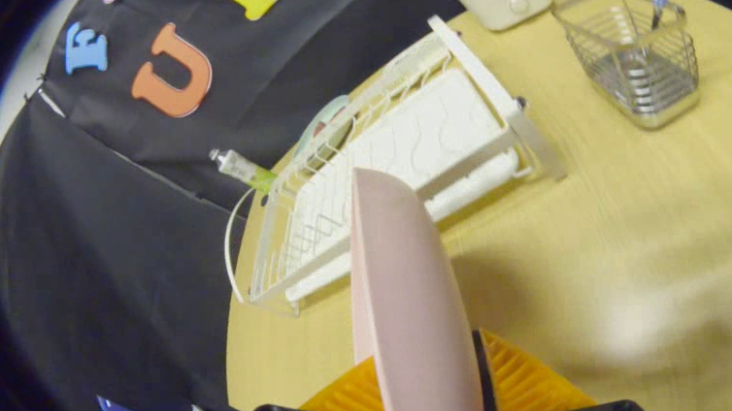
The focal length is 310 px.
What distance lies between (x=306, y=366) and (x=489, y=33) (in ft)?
2.204

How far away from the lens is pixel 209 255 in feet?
3.490

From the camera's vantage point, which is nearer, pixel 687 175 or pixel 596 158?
pixel 687 175

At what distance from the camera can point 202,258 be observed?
3.403ft

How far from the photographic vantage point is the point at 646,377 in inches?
3.69

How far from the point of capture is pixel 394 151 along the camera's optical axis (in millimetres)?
419

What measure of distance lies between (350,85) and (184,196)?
82.5cm

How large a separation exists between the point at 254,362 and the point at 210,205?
839mm

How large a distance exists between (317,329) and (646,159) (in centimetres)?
42.6

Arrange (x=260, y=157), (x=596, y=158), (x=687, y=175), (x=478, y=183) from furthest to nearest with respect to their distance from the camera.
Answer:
1. (x=260, y=157)
2. (x=478, y=183)
3. (x=596, y=158)
4. (x=687, y=175)

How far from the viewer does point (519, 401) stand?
0.239 feet

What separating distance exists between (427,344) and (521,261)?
0.162 m

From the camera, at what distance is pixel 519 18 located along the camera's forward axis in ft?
1.115

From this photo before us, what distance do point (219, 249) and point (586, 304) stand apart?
1.200 meters

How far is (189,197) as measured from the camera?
3.693 feet

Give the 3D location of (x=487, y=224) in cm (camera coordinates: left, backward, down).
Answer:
(-10.5, -25.7, 1.9)

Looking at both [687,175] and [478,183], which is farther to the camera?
[478,183]

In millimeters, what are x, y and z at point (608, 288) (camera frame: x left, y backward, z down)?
(-148, -146, 61)

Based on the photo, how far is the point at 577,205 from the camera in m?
0.193

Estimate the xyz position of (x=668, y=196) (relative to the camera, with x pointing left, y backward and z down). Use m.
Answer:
(-0.196, -0.134, -0.009)

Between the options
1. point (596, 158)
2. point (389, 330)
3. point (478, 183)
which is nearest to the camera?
point (389, 330)

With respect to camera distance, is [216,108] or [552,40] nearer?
[552,40]

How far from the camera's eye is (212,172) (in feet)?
3.627
